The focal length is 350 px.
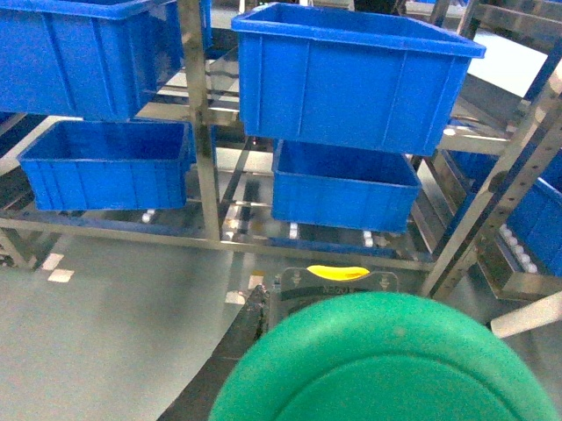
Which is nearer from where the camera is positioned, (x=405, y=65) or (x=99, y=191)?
(x=405, y=65)

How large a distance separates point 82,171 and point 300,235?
2.522 ft

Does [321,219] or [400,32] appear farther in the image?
[321,219]

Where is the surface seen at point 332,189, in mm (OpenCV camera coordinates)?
(124, -79, 1006)

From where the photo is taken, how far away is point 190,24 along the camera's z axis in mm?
584

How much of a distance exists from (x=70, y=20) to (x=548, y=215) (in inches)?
42.23

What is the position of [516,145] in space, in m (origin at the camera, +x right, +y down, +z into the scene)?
(0.474, -0.149, 0.728)

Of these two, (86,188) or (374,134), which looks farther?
(86,188)

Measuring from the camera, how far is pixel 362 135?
558mm

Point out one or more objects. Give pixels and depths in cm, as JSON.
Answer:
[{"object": "green button cap", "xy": [386, 363], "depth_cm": 5.7}]

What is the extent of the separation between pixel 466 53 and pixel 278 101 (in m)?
0.266

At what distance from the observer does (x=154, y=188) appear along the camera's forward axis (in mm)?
1020

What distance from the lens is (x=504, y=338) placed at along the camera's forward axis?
1.133m

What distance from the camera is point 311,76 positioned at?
1.668ft

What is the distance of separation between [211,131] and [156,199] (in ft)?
1.287

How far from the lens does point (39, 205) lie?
38.81 inches

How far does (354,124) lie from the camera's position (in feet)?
1.797

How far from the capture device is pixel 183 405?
61mm
